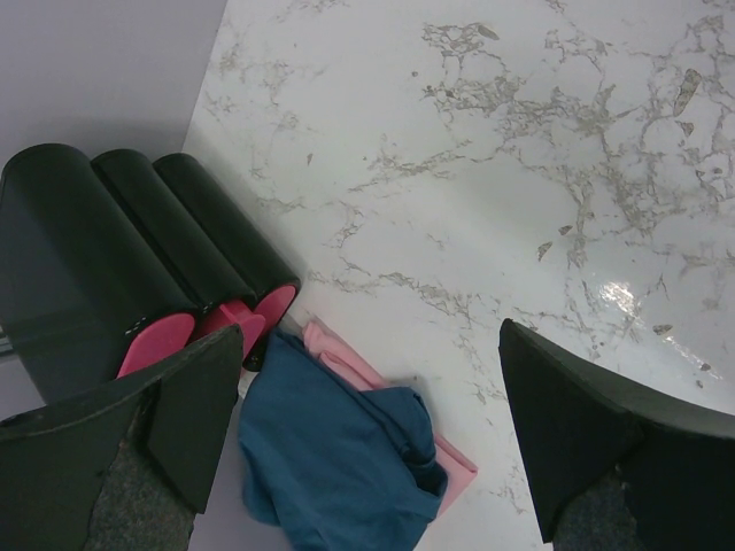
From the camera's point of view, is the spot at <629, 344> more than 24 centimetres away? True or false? True
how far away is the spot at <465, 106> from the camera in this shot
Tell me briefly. Depth: 34.0 centimetres.
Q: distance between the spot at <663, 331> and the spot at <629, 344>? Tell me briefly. It comes to 2.2 centimetres.
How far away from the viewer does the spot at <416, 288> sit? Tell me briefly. Somewhere near 38.7 centimetres.
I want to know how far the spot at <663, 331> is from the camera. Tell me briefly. Roughly 29.5 centimetres.
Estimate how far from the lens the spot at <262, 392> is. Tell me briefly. Looks like 45.6 centimetres.
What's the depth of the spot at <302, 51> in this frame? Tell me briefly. Its depth is about 41.0 centimetres.
